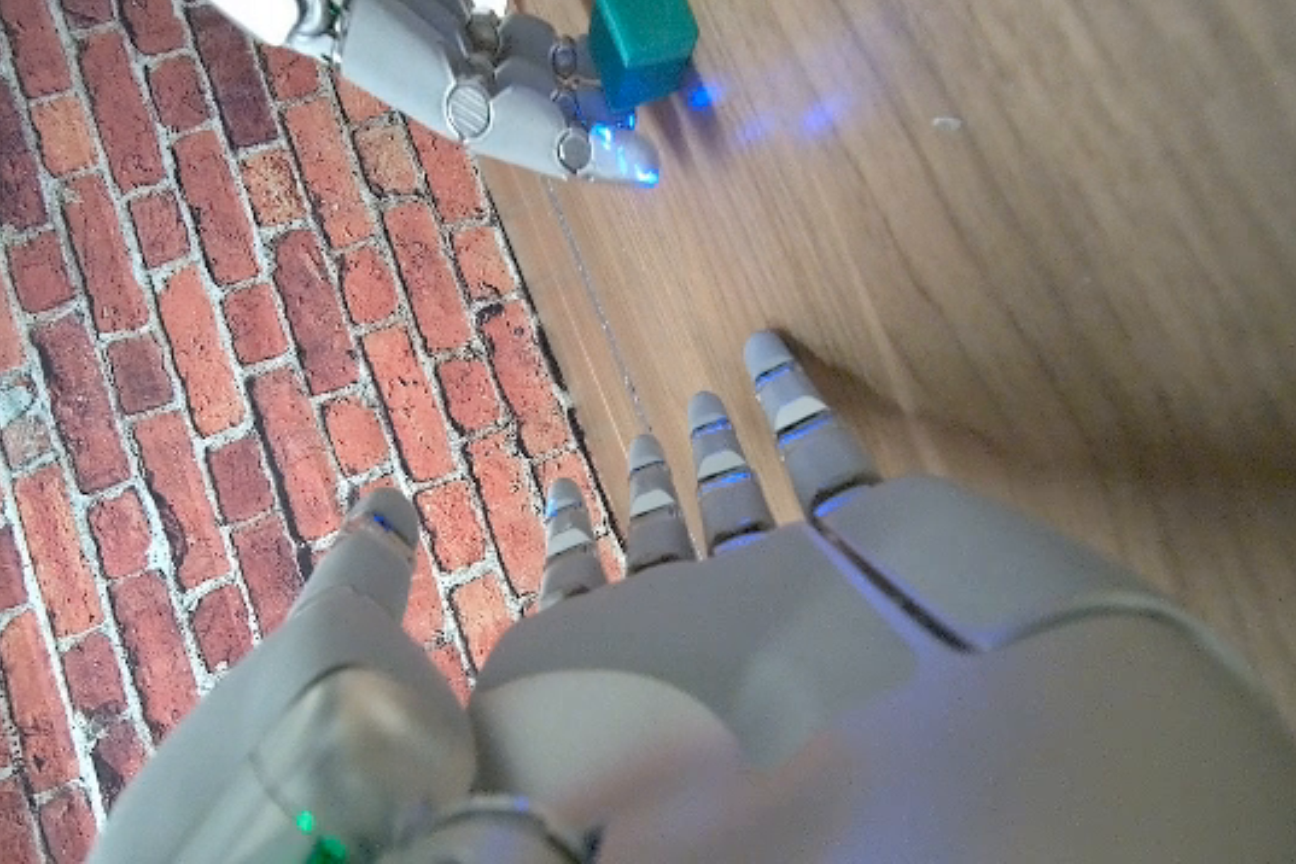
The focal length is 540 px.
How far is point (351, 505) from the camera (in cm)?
62.4
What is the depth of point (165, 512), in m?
0.607
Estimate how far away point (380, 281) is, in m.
0.655
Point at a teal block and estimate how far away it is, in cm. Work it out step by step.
Pixel: (626, 54)
Edges: (592, 53), (689, 53)
Span in pixels = 689 - 592 = 97 px
True span: about 3.2 cm
Depth = focal length * true span / span in pixels = 540 * 3.2 / 97 = 17.8 cm
